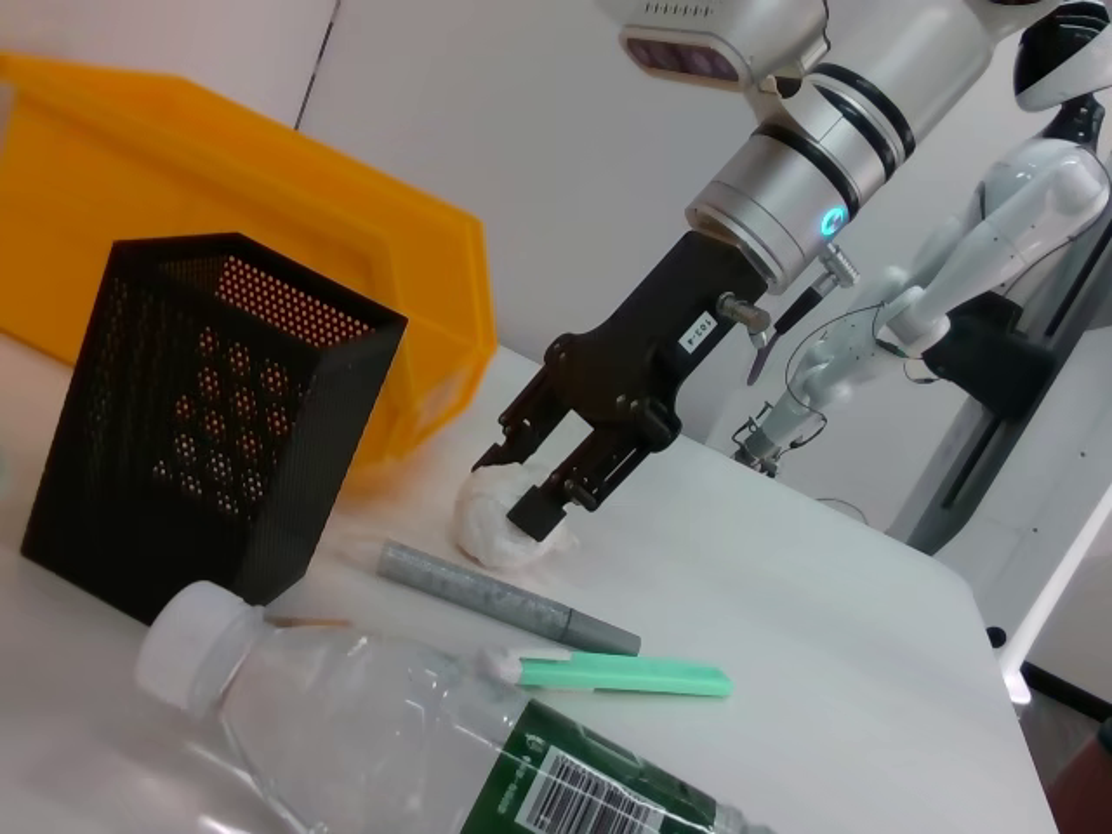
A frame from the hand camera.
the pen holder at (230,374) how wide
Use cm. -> 9.2 cm or so.
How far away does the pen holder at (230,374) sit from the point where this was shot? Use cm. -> Estimated at 31.1 cm.
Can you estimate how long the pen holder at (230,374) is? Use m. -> 0.131 m, roughly.
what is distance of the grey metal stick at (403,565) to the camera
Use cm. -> Around 41.9 cm.
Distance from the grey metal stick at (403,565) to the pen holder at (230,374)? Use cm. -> Looks like 13.5 cm.
